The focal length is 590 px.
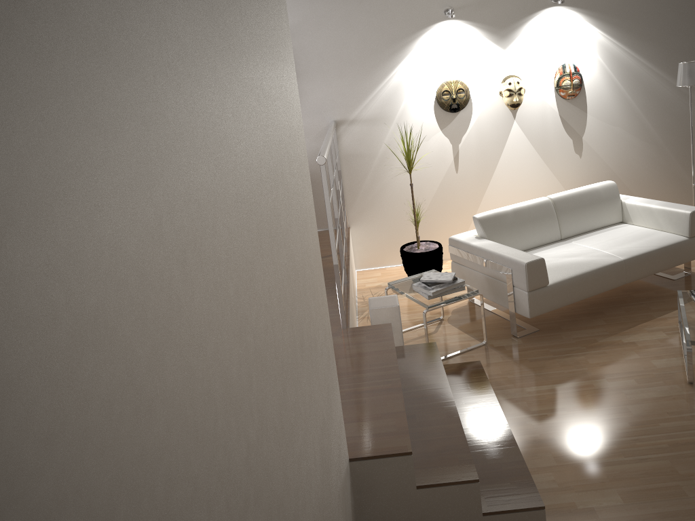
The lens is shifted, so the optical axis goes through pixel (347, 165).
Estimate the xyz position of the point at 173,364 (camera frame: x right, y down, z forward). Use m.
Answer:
(-0.16, 0.18, 0.54)

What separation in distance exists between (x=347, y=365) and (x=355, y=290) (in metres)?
2.26

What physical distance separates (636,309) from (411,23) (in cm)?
303

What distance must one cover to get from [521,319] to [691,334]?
123 cm

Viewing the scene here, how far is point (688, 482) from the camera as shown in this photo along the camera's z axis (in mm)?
2596

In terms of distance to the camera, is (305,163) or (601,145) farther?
(601,145)

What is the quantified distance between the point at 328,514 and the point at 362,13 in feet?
15.0

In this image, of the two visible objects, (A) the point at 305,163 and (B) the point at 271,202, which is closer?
(B) the point at 271,202

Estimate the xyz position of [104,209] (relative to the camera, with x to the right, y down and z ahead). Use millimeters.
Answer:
(-180, 33, 441)

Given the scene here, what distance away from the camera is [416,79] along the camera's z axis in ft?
18.3

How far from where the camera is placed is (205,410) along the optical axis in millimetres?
620

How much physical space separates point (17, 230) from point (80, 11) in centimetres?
19

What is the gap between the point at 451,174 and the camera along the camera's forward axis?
5706 millimetres

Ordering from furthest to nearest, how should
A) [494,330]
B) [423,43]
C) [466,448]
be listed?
[423,43] → [494,330] → [466,448]

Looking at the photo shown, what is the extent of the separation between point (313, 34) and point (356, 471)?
3.99 meters

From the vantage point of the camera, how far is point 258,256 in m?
1.01

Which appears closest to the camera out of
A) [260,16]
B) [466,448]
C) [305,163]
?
[260,16]

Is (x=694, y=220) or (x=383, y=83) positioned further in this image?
(x=383, y=83)

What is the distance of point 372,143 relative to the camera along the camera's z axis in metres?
5.66

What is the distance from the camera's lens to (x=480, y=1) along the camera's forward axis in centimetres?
545

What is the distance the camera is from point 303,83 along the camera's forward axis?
5577 millimetres

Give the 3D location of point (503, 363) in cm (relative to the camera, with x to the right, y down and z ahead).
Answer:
(99, 126, 377)

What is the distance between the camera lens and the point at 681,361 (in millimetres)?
3544
